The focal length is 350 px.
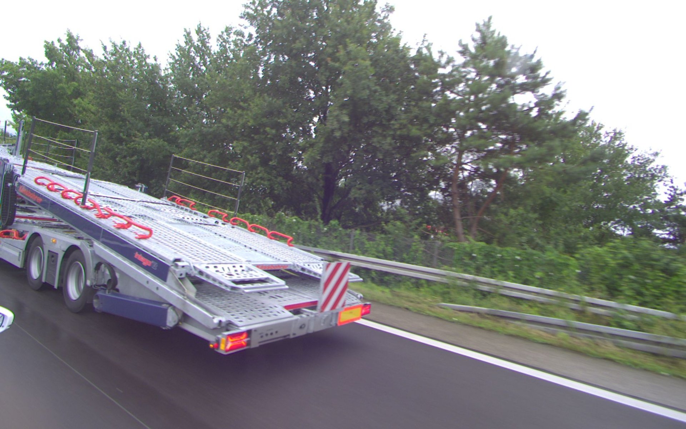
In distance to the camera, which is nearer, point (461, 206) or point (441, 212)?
point (441, 212)

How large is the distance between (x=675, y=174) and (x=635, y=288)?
23486 mm

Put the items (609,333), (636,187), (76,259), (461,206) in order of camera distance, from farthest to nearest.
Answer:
(636,187) → (461,206) → (609,333) → (76,259)

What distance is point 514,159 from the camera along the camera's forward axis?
9686 mm

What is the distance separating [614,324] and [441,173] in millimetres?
7607

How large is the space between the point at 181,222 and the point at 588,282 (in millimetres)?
8686

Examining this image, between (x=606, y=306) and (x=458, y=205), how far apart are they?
18.0ft

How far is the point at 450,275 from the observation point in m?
8.45

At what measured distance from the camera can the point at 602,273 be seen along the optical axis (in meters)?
8.01

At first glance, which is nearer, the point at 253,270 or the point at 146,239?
the point at 253,270

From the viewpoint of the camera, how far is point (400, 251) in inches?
418

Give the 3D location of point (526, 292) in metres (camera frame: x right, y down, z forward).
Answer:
(4.25, 1.54, 8.25)

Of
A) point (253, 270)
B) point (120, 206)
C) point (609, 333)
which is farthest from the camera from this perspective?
point (609, 333)

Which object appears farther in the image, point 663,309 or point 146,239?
point 663,309

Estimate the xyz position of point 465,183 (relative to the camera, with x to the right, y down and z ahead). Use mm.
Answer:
(4491, -1430, 13052)

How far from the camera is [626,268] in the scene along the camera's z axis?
7917 millimetres

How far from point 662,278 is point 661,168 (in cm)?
2131

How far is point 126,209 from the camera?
5.28m

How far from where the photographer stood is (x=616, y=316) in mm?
7054

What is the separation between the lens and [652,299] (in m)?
7.34

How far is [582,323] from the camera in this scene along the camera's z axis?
6875 mm

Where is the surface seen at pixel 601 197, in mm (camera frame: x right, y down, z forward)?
(15658, -1537, 21446)

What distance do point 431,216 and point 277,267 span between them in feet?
44.5
